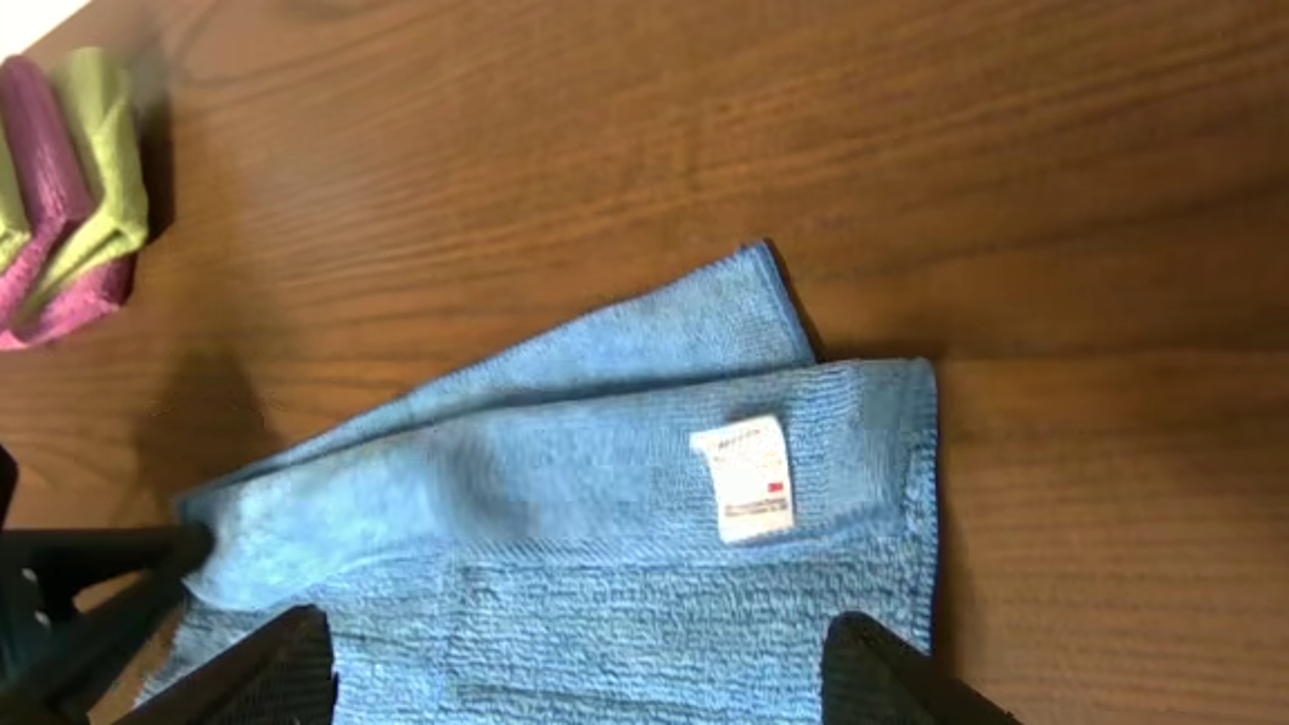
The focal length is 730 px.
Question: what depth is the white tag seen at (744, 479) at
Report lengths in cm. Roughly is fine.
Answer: Close to 20 cm.

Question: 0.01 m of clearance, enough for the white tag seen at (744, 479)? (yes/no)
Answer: no

